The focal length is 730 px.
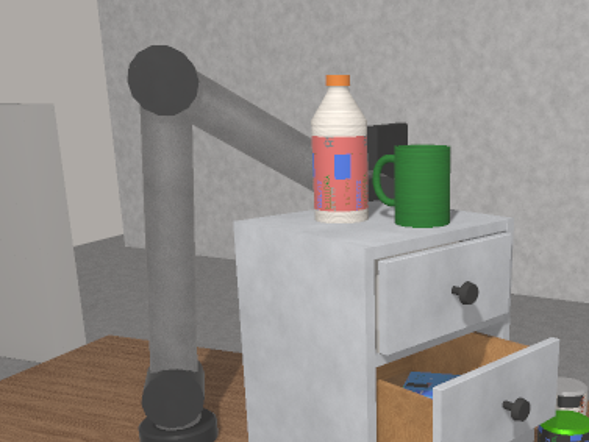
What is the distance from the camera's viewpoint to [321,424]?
33.91 inches

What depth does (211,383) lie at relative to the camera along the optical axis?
142.1 cm

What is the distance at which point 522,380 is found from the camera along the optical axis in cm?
81.6

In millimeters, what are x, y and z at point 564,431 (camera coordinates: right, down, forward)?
(352, 275, 891)

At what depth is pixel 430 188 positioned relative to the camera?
86.1 cm

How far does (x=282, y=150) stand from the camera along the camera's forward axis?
1105 millimetres

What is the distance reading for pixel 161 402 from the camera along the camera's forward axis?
1.120 m

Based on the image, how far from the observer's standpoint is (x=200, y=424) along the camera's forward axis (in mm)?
1161

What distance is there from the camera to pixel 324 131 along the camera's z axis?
902 millimetres

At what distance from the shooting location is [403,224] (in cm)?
88.0
